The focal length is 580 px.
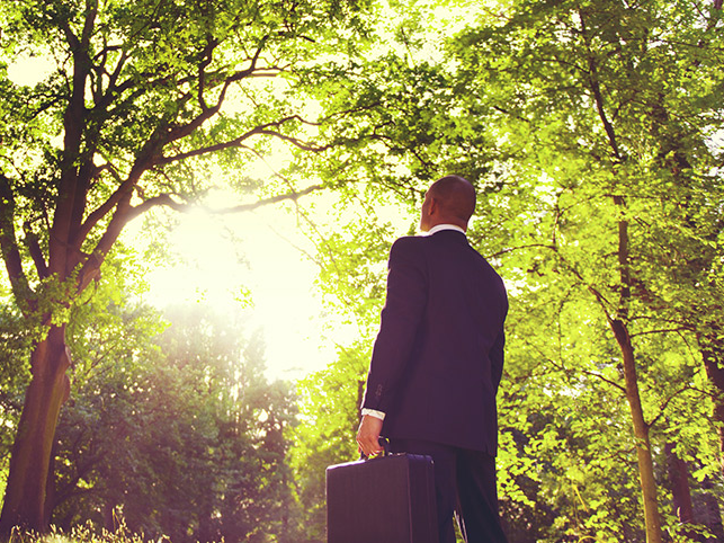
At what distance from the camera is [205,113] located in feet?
45.2

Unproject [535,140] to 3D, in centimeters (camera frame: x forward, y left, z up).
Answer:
(1132, -338, 256)

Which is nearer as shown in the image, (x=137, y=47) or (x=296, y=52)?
(x=137, y=47)

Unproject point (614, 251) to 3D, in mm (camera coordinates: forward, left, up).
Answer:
(13152, -5691, 445)

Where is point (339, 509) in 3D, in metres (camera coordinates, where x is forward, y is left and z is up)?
(2.68, 0.10, -1.10)

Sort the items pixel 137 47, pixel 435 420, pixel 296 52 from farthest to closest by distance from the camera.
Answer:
1. pixel 296 52
2. pixel 137 47
3. pixel 435 420

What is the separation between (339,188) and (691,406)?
9.33m

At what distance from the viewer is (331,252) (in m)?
14.7

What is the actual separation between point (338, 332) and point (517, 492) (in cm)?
667

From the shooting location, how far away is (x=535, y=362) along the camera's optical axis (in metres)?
12.9

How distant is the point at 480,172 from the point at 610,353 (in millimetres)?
7433

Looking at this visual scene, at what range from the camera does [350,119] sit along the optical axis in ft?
43.3

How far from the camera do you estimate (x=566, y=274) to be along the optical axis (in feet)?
38.8

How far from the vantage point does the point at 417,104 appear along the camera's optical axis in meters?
12.2

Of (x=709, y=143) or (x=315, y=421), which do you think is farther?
(x=315, y=421)

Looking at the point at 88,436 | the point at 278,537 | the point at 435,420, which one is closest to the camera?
the point at 435,420

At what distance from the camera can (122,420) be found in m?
30.3

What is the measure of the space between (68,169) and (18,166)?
3.74 feet

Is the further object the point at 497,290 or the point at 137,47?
the point at 137,47

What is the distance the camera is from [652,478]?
426 inches

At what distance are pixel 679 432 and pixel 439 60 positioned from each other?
10.8 metres

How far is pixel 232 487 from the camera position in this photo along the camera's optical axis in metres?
42.6

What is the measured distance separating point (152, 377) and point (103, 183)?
21.5m
